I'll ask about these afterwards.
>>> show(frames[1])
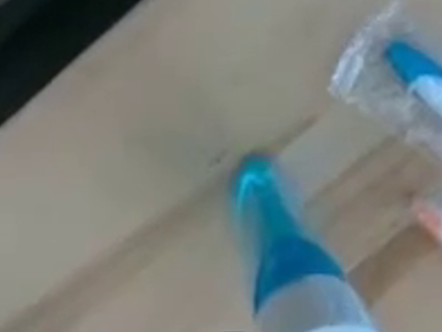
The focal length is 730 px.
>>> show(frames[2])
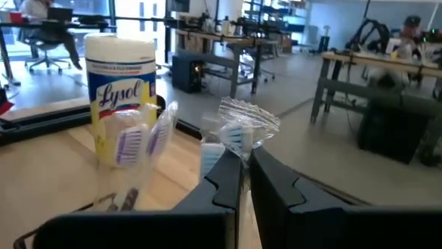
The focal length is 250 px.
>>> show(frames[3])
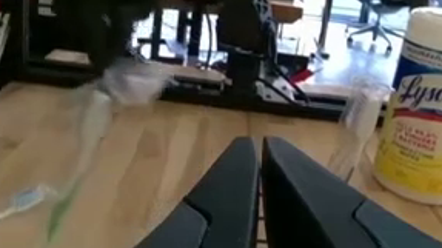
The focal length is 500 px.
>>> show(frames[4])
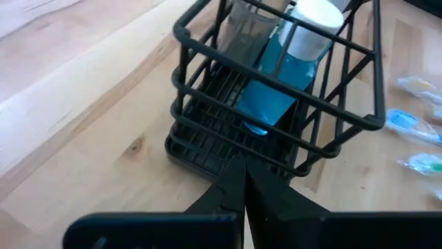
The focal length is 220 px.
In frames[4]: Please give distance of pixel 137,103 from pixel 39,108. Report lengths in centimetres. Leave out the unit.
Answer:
7.8
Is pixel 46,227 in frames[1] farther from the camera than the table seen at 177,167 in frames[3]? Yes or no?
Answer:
no
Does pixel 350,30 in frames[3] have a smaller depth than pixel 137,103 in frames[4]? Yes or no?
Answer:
no
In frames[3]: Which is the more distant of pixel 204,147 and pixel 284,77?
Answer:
pixel 284,77
